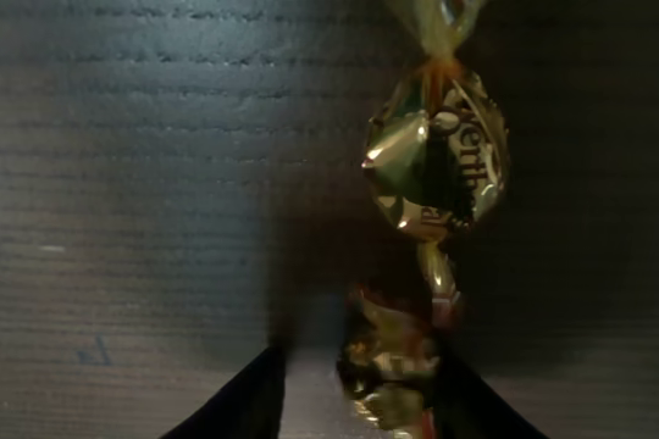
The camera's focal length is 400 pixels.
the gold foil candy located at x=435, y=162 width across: 2.0 cm
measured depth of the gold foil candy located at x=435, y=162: 5.5 cm
